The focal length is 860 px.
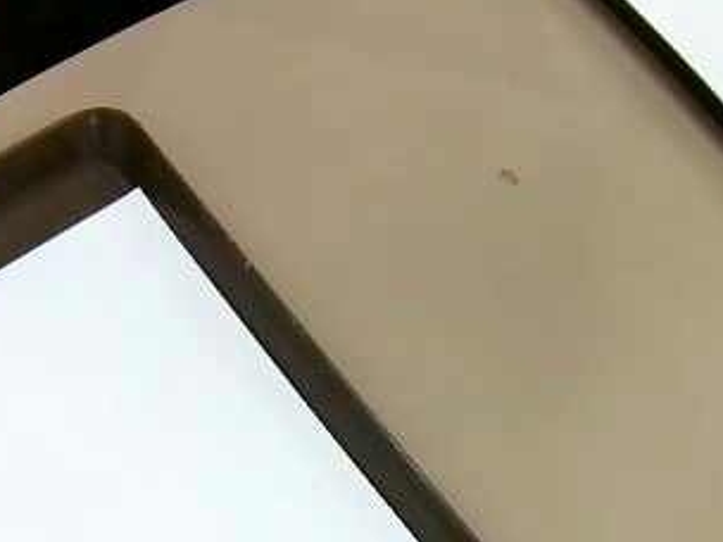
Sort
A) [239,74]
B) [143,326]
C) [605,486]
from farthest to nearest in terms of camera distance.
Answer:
[239,74] → [605,486] → [143,326]

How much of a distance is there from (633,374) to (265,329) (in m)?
0.258

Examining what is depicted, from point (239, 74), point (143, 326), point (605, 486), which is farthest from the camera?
point (239, 74)

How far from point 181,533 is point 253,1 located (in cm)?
38.0

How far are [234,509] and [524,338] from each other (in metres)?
0.222

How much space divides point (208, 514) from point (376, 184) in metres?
0.244

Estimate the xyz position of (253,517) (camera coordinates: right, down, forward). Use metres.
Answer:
(-0.060, 0.131, 0.446)

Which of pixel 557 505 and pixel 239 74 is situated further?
pixel 239 74

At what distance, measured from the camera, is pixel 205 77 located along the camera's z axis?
0.567m

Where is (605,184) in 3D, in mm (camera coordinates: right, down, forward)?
(183, -69, 633)

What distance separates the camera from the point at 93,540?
0.416 meters

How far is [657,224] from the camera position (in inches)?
24.92

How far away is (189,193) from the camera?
49.3 centimetres

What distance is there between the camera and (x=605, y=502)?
1.697 ft

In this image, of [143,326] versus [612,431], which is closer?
[143,326]

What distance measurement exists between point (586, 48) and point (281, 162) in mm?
302

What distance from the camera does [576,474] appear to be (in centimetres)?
52.0

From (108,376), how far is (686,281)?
1.378ft

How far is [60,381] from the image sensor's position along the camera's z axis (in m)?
0.448

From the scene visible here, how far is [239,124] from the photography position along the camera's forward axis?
1.827 feet

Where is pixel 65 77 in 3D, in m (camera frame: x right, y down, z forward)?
(-0.194, -0.130, 0.535)

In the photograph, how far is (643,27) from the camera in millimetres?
703

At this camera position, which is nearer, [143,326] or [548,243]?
[143,326]
